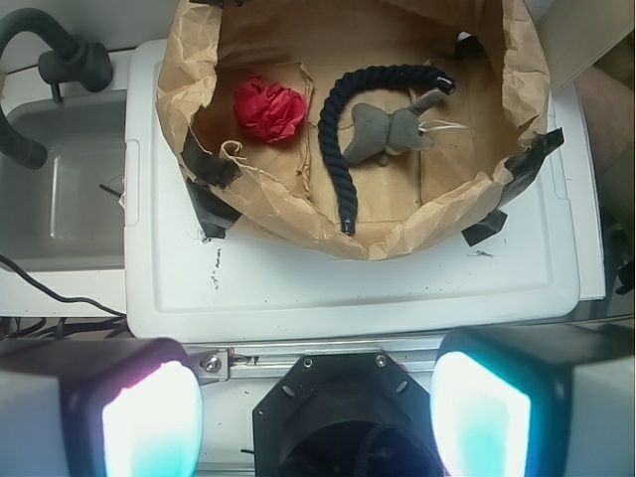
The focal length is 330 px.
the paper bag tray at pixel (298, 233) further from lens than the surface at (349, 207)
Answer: no
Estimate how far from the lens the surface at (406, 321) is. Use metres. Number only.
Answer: 0.280
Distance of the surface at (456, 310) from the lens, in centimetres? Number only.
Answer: 27.9
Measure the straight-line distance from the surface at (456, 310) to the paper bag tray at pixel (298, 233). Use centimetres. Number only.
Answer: 17.6
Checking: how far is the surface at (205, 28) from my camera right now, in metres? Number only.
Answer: 0.198
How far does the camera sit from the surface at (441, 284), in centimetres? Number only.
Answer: 28.2
